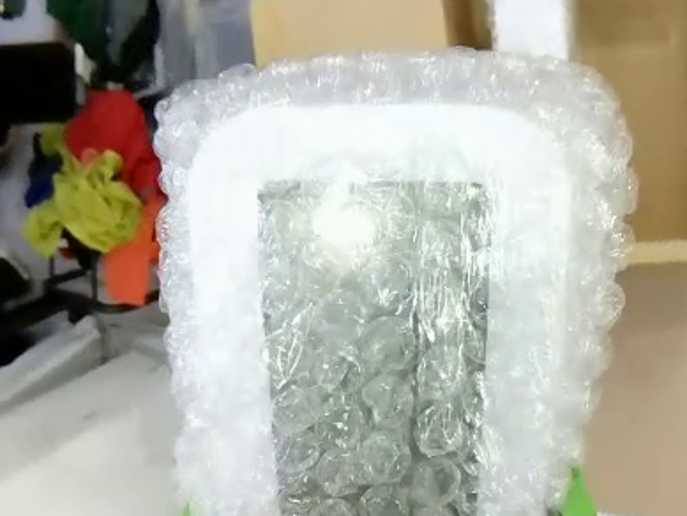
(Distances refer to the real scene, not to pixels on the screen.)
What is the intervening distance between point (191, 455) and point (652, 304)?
0.472m

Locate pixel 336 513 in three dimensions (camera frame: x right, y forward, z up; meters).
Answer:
(-0.002, 0.110, -0.046)

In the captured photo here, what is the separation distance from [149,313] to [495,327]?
73.84 inches

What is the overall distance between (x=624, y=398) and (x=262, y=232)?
1.644ft

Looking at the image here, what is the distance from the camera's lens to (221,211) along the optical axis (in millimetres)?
101

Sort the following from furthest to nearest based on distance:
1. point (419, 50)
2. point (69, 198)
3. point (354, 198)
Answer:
point (69, 198), point (419, 50), point (354, 198)

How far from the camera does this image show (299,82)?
100mm

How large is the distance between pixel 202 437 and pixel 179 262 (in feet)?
0.104

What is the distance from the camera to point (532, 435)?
0.337ft

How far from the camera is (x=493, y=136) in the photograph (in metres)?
0.093

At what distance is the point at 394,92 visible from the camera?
0.317ft

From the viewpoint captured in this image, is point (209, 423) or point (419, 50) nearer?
point (209, 423)

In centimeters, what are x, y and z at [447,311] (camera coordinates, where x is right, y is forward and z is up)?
(1.6, 9.9, -0.8)

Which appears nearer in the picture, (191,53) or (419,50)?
(419,50)

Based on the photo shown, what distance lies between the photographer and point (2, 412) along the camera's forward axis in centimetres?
147.3

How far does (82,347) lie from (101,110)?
0.742m

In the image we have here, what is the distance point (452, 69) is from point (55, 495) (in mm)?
1520

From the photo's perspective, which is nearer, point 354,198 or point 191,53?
point 354,198

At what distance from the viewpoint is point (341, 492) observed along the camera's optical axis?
0.355ft

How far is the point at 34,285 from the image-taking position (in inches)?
77.56

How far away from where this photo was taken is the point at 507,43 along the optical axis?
0.419m

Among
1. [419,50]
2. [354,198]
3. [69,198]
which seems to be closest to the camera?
[354,198]

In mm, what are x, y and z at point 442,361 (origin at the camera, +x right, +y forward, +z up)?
(16, 101, -16)
